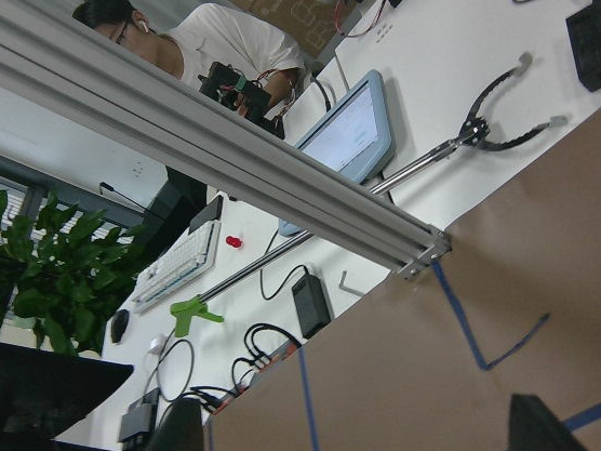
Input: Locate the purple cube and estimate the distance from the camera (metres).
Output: No purple cube in view, so I can't say.
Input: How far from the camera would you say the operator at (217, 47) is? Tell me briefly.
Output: The operator at (217, 47) sits about 1.429 metres away.
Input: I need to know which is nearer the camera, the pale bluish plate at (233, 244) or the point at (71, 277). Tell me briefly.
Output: I can't find the pale bluish plate in this picture.
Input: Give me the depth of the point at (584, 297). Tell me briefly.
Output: Depth: 0.411 metres.
